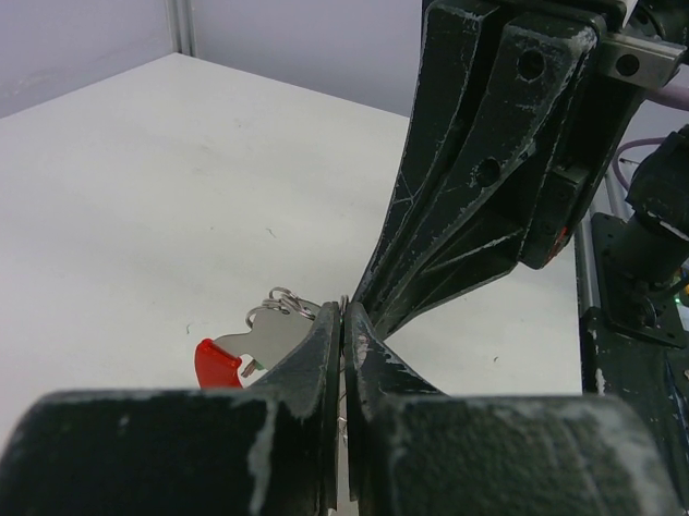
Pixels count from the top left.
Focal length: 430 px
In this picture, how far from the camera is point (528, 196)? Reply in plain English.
Point (528, 196) appears at a camera distance of 6.0 in.
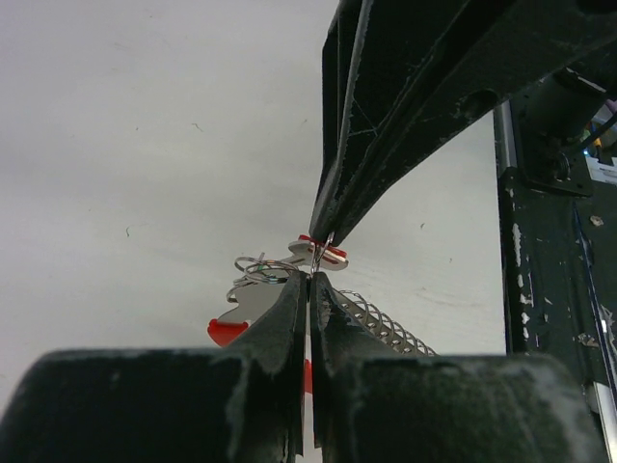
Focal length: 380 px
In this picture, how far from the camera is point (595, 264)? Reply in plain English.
Point (595, 264) appears at a camera distance of 12.7 in.
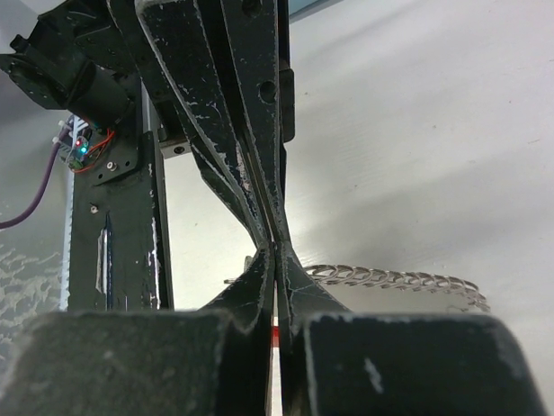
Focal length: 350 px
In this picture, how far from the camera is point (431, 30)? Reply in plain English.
Point (431, 30) appears at a camera distance of 12.7 in.
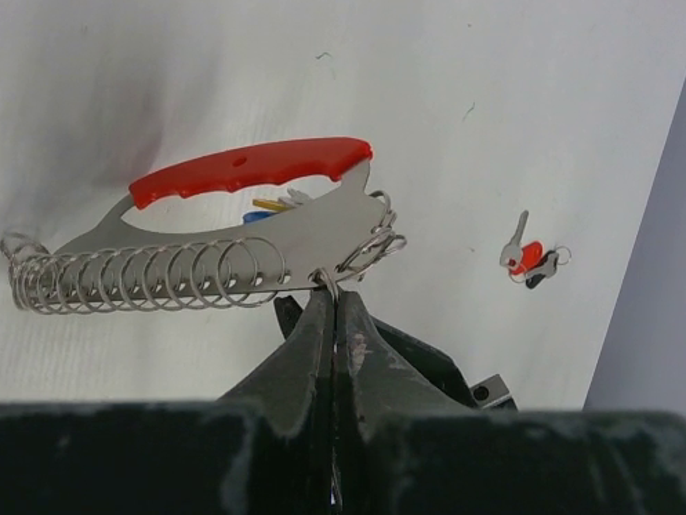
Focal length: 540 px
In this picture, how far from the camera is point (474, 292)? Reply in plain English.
Point (474, 292) appears at a camera distance of 17.7 in.
